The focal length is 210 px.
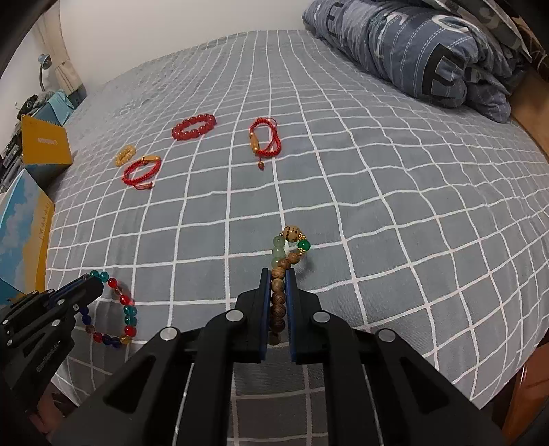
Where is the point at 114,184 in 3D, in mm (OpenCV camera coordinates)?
(-241, -56, 235)

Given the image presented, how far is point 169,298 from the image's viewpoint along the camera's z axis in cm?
14.7

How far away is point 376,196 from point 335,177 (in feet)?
0.149

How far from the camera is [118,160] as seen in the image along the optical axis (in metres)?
0.273

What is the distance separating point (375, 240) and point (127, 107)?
77.4 cm

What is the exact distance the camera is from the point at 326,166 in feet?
0.697

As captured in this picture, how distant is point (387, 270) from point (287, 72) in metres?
0.529

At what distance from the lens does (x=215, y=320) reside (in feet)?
0.243

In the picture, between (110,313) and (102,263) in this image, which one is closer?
(110,313)

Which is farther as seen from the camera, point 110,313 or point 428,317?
point 110,313

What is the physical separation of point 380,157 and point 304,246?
15.3 centimetres

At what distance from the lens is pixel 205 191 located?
0.209 metres

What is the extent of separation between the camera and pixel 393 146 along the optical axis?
21.8 cm

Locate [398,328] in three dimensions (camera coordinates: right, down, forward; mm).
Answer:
(82, 73, 117)

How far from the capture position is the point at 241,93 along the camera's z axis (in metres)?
0.375

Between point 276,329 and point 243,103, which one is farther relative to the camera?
point 243,103

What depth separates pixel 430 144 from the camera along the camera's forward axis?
216 millimetres

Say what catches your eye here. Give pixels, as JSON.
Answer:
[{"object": "wooden bracelet", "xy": [279, 291]}]
